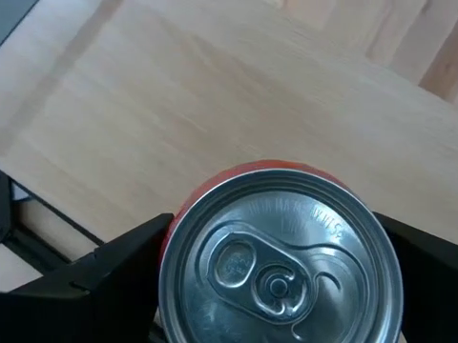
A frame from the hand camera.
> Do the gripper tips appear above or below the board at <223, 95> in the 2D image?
below
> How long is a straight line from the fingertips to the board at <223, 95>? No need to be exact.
roughly 12 cm
